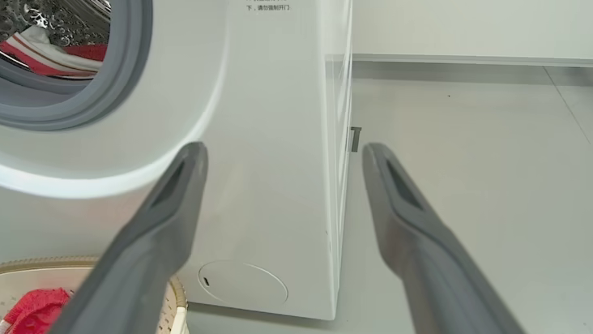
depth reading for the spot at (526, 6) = 764mm
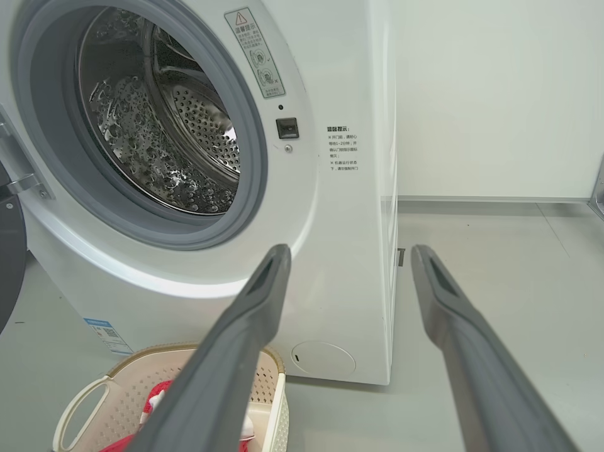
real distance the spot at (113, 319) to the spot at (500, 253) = 866mm
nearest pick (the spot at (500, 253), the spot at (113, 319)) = The spot at (113, 319)
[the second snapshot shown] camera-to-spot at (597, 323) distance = 536mm
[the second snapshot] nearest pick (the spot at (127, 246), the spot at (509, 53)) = The spot at (127, 246)
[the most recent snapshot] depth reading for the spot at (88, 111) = 471mm
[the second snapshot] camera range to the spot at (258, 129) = 322mm
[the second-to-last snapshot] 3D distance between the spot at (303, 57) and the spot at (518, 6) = 706mm
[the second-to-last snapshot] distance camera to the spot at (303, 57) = 256mm
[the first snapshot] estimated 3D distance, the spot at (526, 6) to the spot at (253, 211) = 713mm
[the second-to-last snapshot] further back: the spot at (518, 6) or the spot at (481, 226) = The spot at (518, 6)
